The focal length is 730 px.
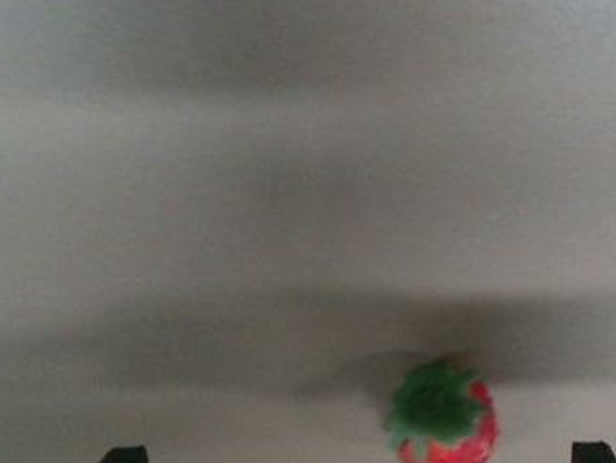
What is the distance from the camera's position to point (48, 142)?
215 millimetres

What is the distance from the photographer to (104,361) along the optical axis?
239 millimetres

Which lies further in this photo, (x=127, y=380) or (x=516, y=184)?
(x=127, y=380)

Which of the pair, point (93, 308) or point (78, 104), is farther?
point (93, 308)

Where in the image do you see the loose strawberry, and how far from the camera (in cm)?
(443, 424), 20.6 cm

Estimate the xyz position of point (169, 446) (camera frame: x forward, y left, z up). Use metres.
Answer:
(0.247, 0.044, -0.069)

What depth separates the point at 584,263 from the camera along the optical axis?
0.669 feet

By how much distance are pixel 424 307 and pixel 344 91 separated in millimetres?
68

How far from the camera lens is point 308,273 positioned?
0.218m

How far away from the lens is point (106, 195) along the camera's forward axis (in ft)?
0.718

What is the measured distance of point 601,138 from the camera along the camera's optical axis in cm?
19.0

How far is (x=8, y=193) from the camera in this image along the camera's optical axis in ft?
0.732

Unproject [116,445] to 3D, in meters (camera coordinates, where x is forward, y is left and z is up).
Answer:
(0.250, 0.061, -0.069)

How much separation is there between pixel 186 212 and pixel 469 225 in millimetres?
81

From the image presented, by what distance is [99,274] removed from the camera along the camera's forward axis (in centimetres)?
22.8

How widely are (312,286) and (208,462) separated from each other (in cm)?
7.3

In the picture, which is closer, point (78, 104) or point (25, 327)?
point (78, 104)

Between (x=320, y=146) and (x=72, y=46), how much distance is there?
7.1cm
